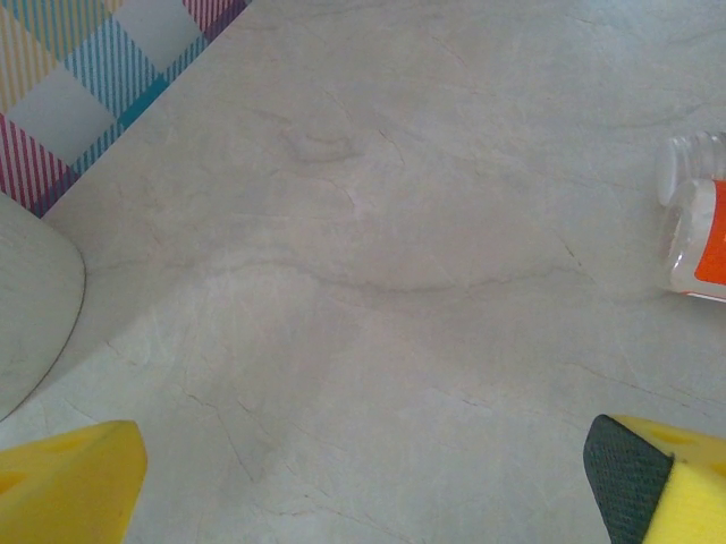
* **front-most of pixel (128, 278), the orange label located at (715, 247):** orange label located at (715, 247)
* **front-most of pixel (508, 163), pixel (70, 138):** pixel (508, 163)
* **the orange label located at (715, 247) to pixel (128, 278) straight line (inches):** 16.7
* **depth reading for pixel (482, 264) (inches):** 11.6
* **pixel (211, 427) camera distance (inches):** 11.9
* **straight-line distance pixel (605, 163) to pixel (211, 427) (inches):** 12.7
